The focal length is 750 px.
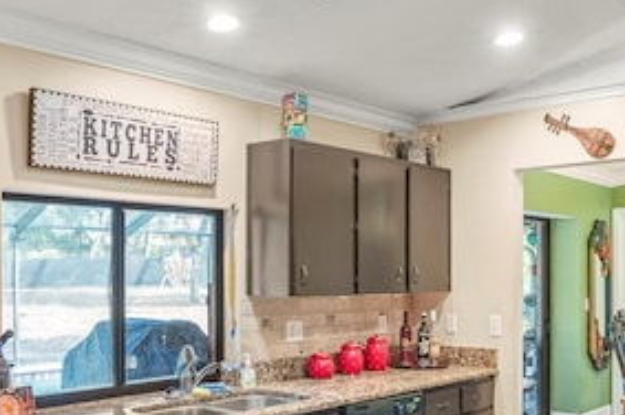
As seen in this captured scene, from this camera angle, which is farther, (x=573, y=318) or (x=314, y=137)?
(x=573, y=318)

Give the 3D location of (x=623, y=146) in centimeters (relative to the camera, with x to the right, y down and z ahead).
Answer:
(178, -34, 423)

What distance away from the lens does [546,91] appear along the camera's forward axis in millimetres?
4557

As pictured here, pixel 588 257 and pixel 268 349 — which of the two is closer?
pixel 268 349

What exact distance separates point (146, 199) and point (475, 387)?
224 cm

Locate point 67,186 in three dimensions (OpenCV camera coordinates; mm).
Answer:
(-1070, -77, 3417)

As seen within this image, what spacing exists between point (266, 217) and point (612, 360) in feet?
16.7

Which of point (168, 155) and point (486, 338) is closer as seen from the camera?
point (168, 155)

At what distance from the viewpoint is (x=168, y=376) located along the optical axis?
3829 mm

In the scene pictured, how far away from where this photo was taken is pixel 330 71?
4.21 metres

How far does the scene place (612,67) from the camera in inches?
169

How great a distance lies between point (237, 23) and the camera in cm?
349

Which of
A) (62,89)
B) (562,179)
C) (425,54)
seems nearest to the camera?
(62,89)

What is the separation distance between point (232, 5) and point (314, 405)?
5.91 feet

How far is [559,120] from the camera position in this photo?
14.8 feet

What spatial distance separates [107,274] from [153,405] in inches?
26.9

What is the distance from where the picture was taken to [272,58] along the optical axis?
3944 millimetres

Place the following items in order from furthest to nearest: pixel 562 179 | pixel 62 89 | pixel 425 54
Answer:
pixel 562 179 → pixel 425 54 → pixel 62 89

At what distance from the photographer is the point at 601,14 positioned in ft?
12.2

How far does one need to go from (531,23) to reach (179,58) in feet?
5.67

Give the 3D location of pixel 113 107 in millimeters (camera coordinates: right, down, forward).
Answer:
(-897, -440, 3580)

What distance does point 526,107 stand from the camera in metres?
4.66

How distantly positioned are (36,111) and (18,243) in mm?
573
